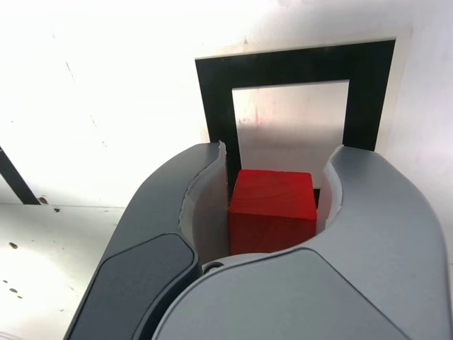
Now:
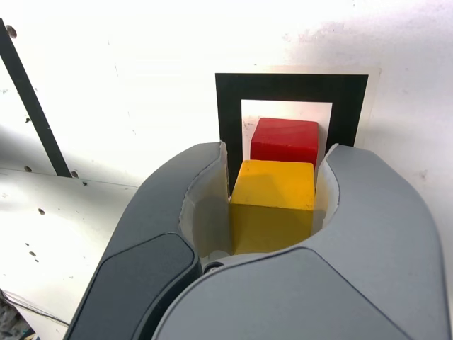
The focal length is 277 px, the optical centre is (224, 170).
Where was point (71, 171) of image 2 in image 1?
[38, 198]
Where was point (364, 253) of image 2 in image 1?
on the gripper
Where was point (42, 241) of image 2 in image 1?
[21, 276]
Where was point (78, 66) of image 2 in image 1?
[21, 70]
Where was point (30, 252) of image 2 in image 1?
[10, 289]
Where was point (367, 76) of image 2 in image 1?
[393, 41]
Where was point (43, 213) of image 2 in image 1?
[16, 247]
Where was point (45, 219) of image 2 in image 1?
[19, 253]
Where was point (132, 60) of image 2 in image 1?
[86, 55]
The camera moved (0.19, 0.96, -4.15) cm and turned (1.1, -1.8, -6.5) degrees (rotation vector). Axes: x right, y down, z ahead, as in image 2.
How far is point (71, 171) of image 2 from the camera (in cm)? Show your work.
Match in image 1: (38, 198)
Lens distortion: small
Corrected for the turn = (38, 198) rotated by (-1.1, 1.8, 6.5) degrees = (48, 182)
Disparity in x = 48 − 71 = -23 px
Pixels from centre = 48 − 224 = -176 px
Depth = (focal length × move right − pixels from centre × move ahead) ÷ disparity = (277 × 0.19 − (-176) × (-4.15)) ÷ (-23) = (52.63 − 730.4) ÷ (-23) = -677.77 ÷ (-23) = 29.5 cm
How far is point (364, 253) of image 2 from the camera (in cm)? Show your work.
Match in image 1: it moves with the camera, so can't triangulate
Depth by eye ≈ 6.1 cm
